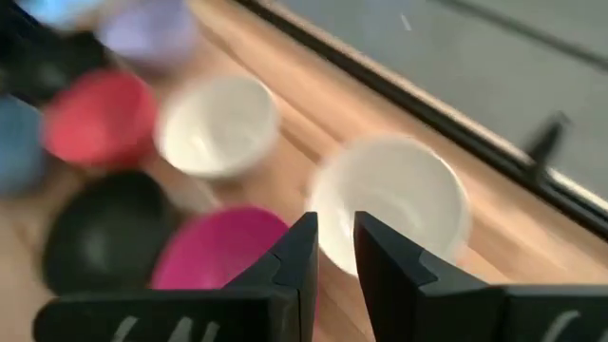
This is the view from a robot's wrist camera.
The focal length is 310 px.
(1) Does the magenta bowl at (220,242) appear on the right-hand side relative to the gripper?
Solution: No
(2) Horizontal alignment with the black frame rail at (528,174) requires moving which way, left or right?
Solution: Right
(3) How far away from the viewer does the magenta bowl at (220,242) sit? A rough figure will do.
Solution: 34 centimeters
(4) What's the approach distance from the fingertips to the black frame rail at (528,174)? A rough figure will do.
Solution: 24 centimeters
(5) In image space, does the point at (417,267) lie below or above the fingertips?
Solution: Below
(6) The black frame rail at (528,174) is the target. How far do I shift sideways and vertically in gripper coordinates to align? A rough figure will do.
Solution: Right: 24 centimeters; down: 7 centimeters
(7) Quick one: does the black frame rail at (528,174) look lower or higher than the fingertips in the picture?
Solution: Higher
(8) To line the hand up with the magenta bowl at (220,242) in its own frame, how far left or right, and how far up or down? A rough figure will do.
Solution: Left: 11 centimeters; down: 14 centimeters
